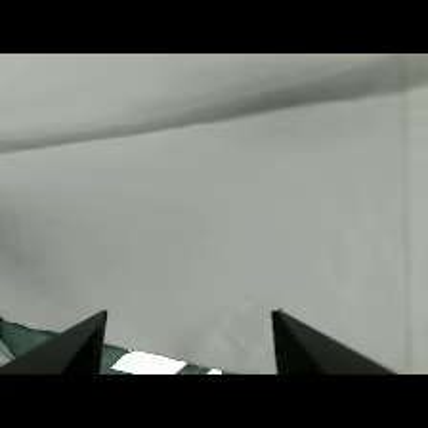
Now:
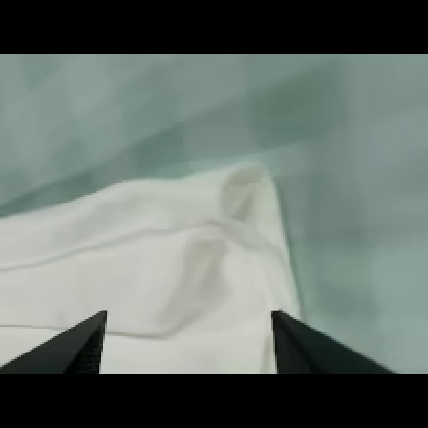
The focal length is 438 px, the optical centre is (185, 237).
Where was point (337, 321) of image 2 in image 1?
out of view
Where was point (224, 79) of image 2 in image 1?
out of view
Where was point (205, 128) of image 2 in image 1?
out of view
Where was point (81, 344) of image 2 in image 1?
on the gripper
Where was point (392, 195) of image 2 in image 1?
out of view
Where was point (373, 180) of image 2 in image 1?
out of view
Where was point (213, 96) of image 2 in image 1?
out of view
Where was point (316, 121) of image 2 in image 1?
out of view
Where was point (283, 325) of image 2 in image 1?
on the gripper
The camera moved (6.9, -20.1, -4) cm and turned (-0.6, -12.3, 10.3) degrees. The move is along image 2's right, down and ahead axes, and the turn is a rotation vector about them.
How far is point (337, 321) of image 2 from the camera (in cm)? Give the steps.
Match in image 1: out of view, so can't triangulate
Estimated depth ≈ 20.3 cm
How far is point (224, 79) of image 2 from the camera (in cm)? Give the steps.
Match in image 1: out of view, so can't triangulate
Estimated depth ≈ 19.3 cm
